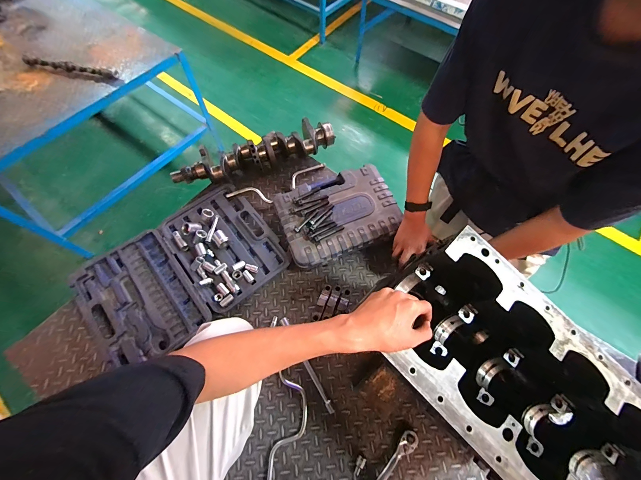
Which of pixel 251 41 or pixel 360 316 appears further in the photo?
pixel 251 41

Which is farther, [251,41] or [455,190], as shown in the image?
[251,41]

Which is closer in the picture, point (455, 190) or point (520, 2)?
point (520, 2)

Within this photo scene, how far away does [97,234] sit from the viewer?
164.9cm

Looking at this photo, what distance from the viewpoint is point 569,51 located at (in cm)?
42.7

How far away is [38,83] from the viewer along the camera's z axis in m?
1.20

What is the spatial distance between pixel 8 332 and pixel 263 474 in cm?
168.0

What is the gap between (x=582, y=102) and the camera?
437 mm

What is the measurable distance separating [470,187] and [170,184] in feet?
5.57

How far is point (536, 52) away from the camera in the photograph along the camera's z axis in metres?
0.46

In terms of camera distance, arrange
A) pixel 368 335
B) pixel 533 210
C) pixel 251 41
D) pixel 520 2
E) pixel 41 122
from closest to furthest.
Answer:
pixel 368 335 → pixel 520 2 → pixel 533 210 → pixel 41 122 → pixel 251 41

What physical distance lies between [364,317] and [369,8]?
2.48 meters

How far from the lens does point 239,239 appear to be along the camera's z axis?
0.89m

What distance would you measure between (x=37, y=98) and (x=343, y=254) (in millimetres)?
1488

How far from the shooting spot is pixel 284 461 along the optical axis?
66.6cm

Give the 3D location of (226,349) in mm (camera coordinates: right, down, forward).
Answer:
(-128, 148, 369)

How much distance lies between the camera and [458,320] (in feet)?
1.69

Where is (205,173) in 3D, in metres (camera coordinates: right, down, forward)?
(-0.399, -0.230, 0.945)

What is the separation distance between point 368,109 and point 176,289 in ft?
6.50

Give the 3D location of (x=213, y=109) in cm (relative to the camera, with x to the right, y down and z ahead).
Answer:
(-63.8, -77.7, 162.8)

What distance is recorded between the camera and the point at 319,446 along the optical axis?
2.233 feet

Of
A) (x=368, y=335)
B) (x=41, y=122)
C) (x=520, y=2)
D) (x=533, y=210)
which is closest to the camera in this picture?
(x=368, y=335)

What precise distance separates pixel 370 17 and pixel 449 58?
203.3cm
